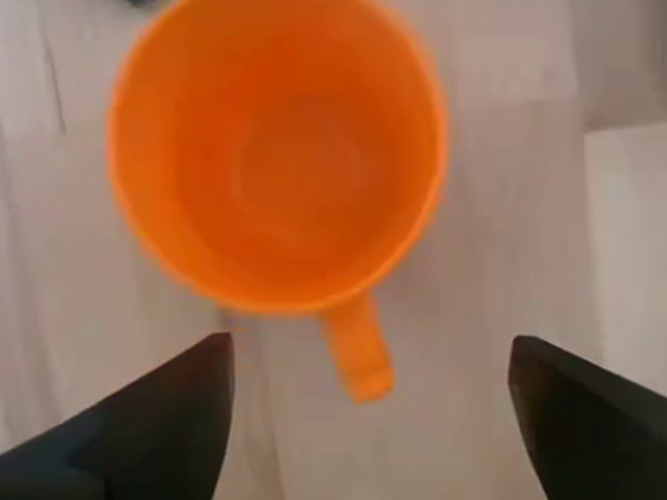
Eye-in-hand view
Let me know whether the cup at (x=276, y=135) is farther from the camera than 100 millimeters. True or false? True
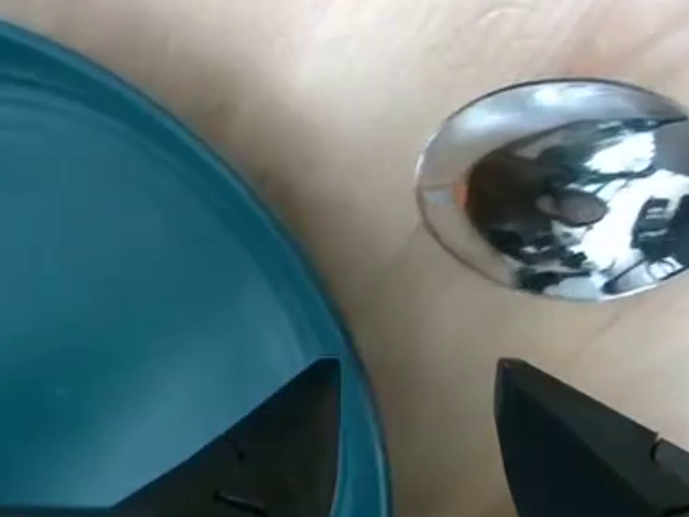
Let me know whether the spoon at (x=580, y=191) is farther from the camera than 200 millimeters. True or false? False
